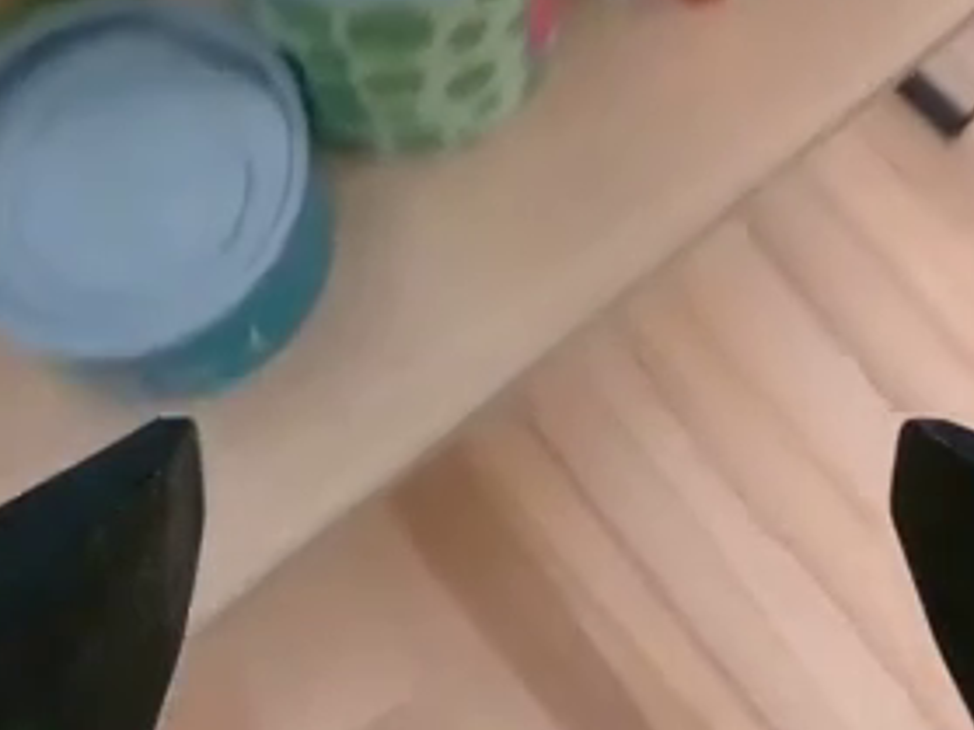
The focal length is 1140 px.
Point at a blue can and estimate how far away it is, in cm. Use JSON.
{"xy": [130, 221], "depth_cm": 18.7}
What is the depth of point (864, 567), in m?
0.33
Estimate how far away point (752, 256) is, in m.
0.36
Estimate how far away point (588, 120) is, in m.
0.21
